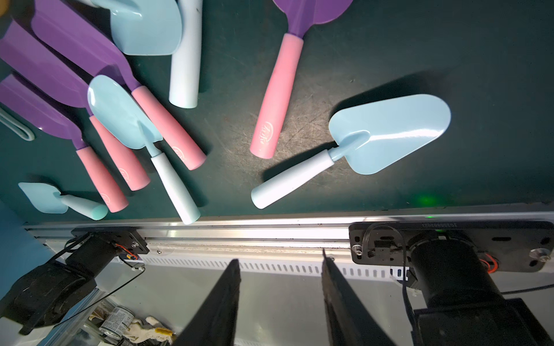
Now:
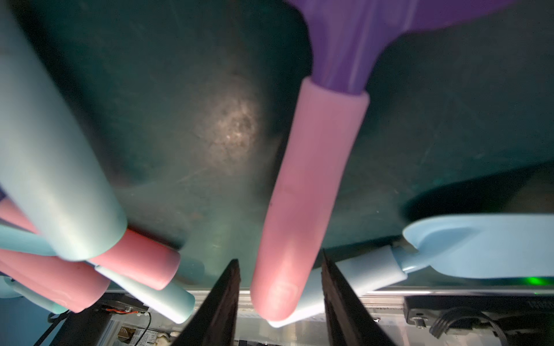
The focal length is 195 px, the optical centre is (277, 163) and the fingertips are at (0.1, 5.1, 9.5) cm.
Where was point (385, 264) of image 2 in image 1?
[322, 156]
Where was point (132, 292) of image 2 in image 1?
[164, 180]
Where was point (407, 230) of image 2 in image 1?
[330, 123]
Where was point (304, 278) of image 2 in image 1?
[277, 132]
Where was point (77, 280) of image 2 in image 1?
[135, 167]
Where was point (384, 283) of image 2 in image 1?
[321, 168]
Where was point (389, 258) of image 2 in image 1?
[324, 152]
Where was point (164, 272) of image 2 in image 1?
[197, 157]
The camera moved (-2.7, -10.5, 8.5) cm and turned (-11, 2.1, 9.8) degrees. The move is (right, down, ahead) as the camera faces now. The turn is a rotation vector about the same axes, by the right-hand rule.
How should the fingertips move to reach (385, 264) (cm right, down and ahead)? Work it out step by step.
In image 1: (322, 156)
Lens distortion: small
With the camera's turn undone = (322, 156) rotated by (11, -2.1, -9.8) degrees = (311, 111)
Parallax in y = 111 − 264 = -153 px
Pixels from centre = 111 − 163 = -52 px
Depth = (focal length × move down − pixels from centre × move ahead) ÷ parallax = (195 × (-10.5) − (-52) × 8.5) ÷ (-153) = (-2047.5 − (-442)) ÷ (-153) = -1605.5 ÷ (-153) = 10.5 cm
Right of the camera ≈ 5.9 cm
Down from the camera ≈ 5.1 cm
Offset = (right, down, depth) − fingertips = (5.9, 5.1, 10.5) − (0.1, 5.1, 9.5) = (5.8, 0.0, 1.0) cm
Would closing now pinch that exact spot? no
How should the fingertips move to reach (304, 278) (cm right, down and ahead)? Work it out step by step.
In image 1: (277, 132)
Lens distortion: small
With the camera's turn undone = (277, 132) rotated by (11, -2.1, -9.8) degrees = (261, 93)
Parallax in y = 93 − 278 = -185 px
Pixels from centre = 93 − 163 = -70 px
Depth = (focal length × move down − pixels from centre × move ahead) ÷ parallax = (195 × (-10.5) − (-70) × 8.5) ÷ (-185) = (-2047.5 − (-595)) ÷ (-185) = -1452.5 ÷ (-185) = 7.9 cm
Right of the camera ≈ 1.1 cm
Down from the camera ≈ 4.4 cm
Offset = (right, down, depth) − fingertips = (1.1, 4.4, 7.9) − (0.1, 5.1, 9.5) = (1.0, -0.7, -1.6) cm
Would closing now pinch that exact spot? maybe
